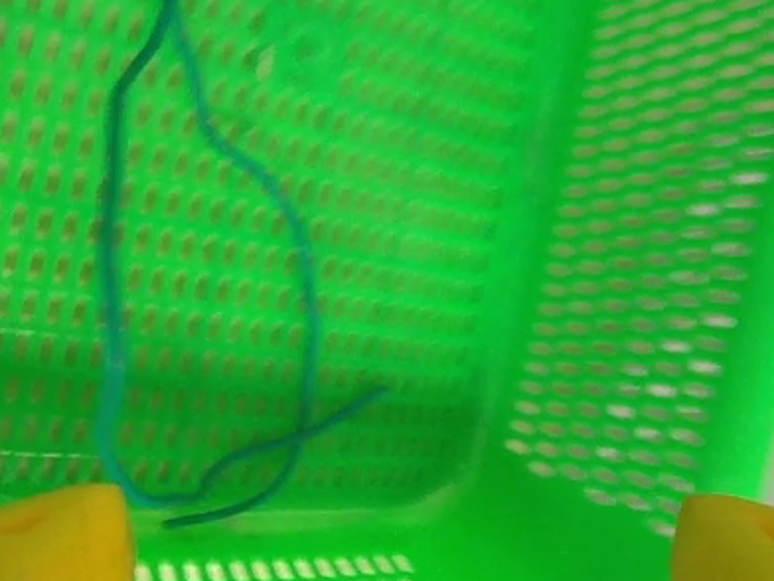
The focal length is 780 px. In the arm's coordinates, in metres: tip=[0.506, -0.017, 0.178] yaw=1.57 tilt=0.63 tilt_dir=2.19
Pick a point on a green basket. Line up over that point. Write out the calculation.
Green basket: pixel (557, 131)
Going straight down, the gripper lands at: (132, 311)
Gap right in the image ≈ 0.144 m
Gap up in the image ≈ 0.055 m
Image right, in the arm's axes = (cos(yaw), sin(yaw)) = (cos(1.57), sin(1.57)) = (0.001, 1.000)
Image up, in the arm's axes = (-sin(yaw), cos(yaw)) = (-1.000, 0.001)
Move = gap right × image right + gap up × image up = 0.144 × (0.001, 1.000) + 0.055 × (-1.000, 0.001) = (-0.055, 0.144) m
Target = tip + move = (0.506, -0.017) + (-0.055, 0.144) = (0.451, 0.127) m
Distance to move = √((-0.055)² + 0.144²) = 0.154 m
Lined up before the move (within 0.02 m)? 0.154 ≥ 0.02, so no
